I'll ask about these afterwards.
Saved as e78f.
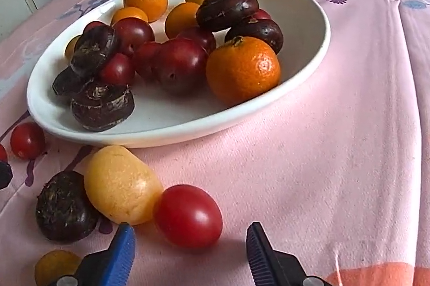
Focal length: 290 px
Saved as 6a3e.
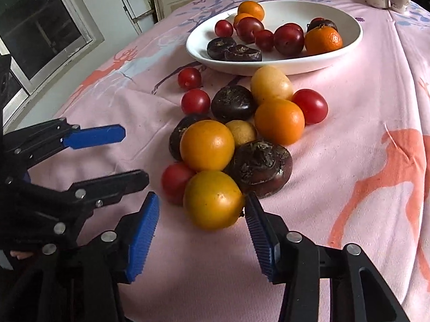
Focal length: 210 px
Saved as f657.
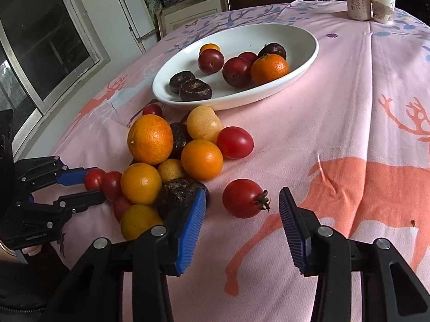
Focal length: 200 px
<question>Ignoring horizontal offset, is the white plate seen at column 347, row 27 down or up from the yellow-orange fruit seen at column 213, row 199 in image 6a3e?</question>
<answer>up</answer>
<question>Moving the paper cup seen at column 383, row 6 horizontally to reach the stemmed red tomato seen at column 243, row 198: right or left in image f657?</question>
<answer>left</answer>
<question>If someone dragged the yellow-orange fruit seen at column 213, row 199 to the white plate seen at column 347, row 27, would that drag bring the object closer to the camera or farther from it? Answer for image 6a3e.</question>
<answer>farther</answer>
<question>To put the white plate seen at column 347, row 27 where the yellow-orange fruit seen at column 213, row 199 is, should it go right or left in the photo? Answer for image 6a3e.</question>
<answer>left</answer>
